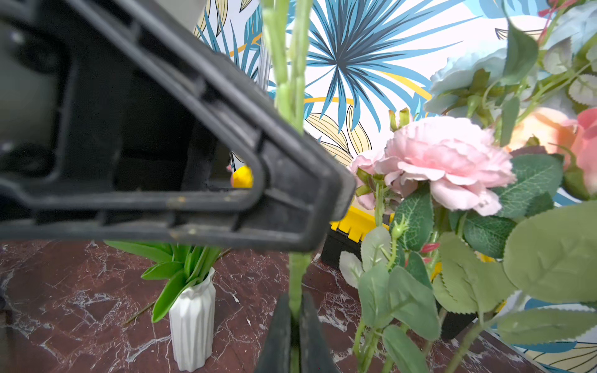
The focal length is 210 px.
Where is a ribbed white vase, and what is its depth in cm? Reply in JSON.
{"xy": [191, 311], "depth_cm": 26.8}
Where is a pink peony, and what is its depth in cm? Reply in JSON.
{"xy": [442, 150], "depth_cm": 12.7}
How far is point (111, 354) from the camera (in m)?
0.33
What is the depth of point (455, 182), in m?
0.12
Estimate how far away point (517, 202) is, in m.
0.14
